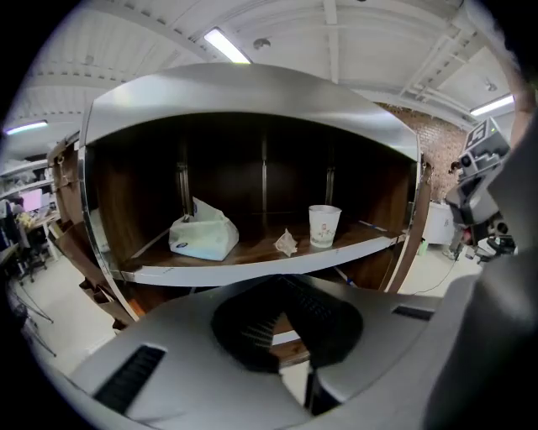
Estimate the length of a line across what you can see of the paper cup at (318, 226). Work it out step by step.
Physical size ~ 5.7 cm
Edge pixels: (309, 226), (336, 226)
Size in pixels = 336 - 309 = 27 px
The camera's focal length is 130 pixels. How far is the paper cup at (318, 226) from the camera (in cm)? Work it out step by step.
Depth = focal length * physical size / size in pixels = 130 * 5.7 / 27 = 27.4 cm
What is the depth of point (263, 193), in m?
0.519
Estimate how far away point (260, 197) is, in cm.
52.1
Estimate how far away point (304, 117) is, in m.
0.143
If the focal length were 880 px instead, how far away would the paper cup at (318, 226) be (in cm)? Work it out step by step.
Depth = focal length * physical size / size in pixels = 880 * 5.7 / 27 = 185.8 cm
